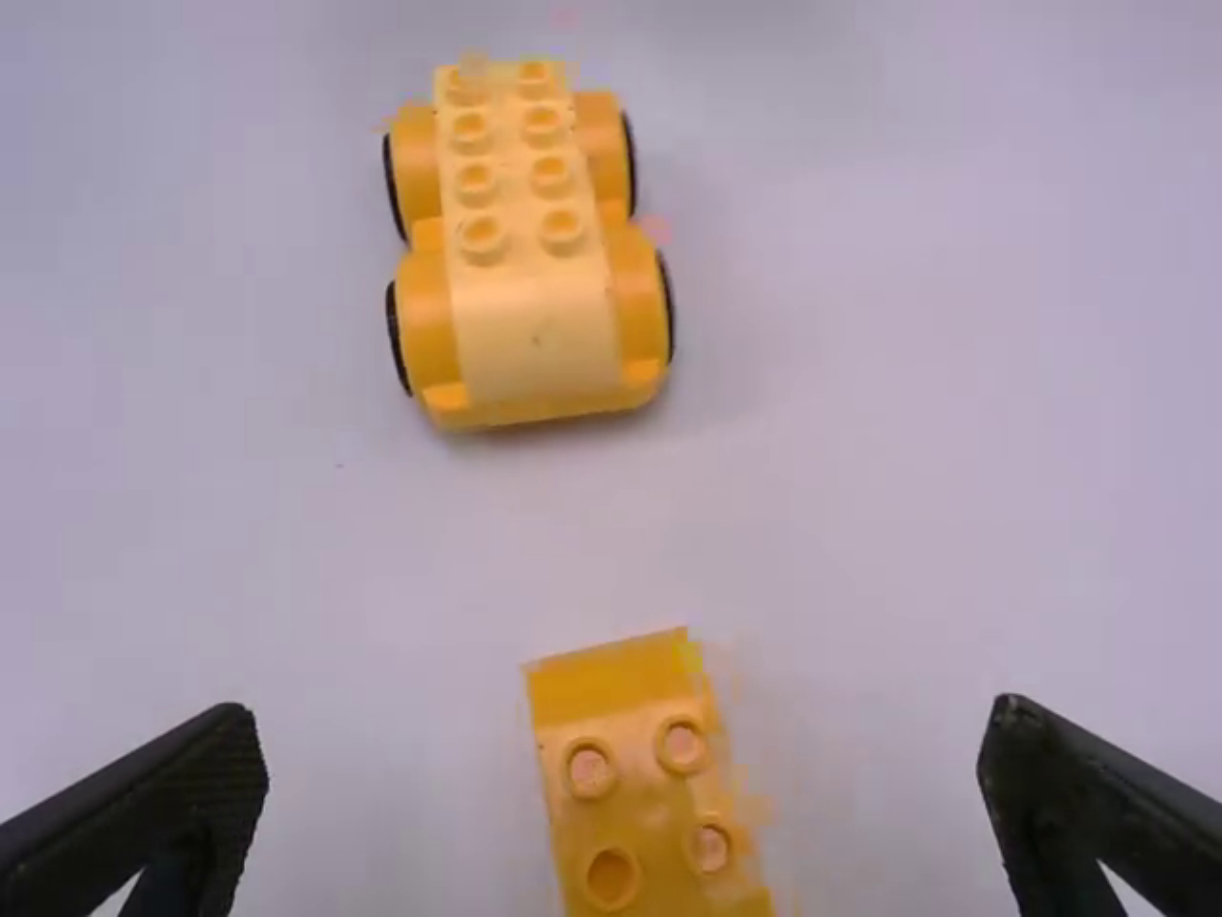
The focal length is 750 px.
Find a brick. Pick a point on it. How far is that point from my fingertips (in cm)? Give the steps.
Where the fingertips would meet: at (618, 742), depth: about 9.5 cm
Brick: at (646, 772), depth: about 11.6 cm
Forward = object depth - fingertip depth = 11.6 - 9.5 = 2.1 cm
Right of the fingertips: about 0.4 cm
Down from the fingertips: about 1.2 cm
Distance = sqrt(forward^2 + right^2 + down^2) = sqrt(2.1^2 + 0.4^2 + 1.2^2) = 2.5 cm
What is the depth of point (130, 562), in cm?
15.9
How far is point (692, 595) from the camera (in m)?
0.16
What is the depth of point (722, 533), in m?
0.16
